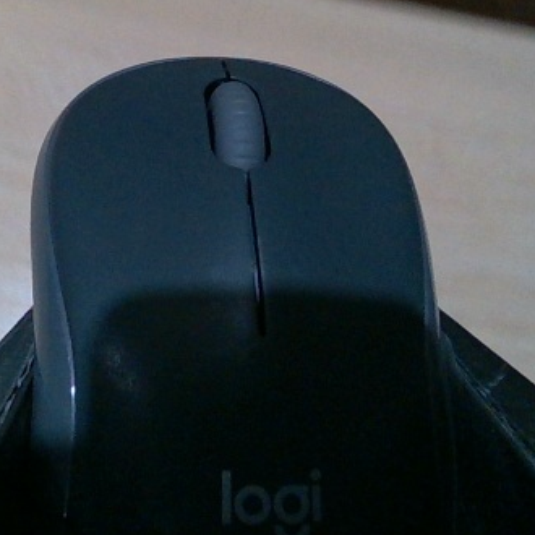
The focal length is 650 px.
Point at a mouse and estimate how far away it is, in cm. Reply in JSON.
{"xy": [240, 394], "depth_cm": 7.0}
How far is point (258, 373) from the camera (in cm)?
7.1
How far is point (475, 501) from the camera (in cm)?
7.7
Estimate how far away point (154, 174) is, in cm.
8.5
